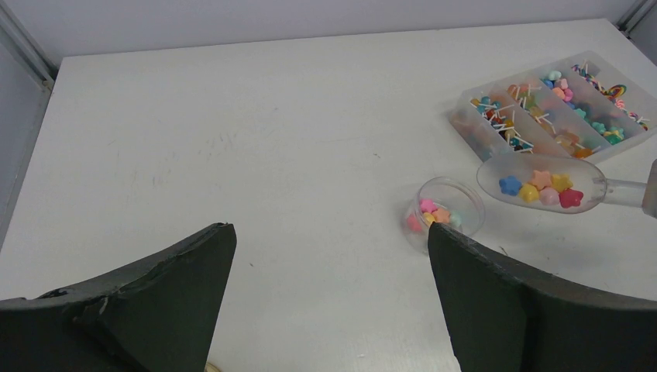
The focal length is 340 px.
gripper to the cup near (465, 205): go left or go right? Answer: right
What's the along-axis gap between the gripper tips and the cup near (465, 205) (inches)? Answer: 8
